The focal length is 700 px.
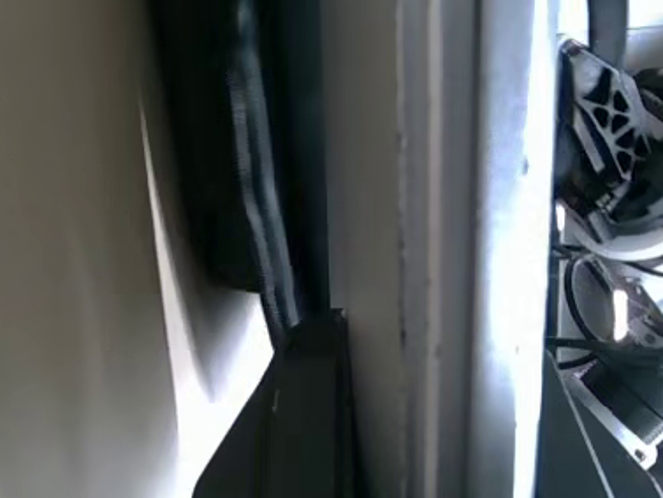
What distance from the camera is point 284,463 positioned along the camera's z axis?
6.4cm

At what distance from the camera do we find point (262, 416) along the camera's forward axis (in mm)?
70

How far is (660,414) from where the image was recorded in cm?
39.3

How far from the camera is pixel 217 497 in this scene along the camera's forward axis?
6.3 centimetres

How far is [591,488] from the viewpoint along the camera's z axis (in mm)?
64

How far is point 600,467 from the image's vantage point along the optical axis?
67mm

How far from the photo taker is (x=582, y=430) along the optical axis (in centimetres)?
7.0
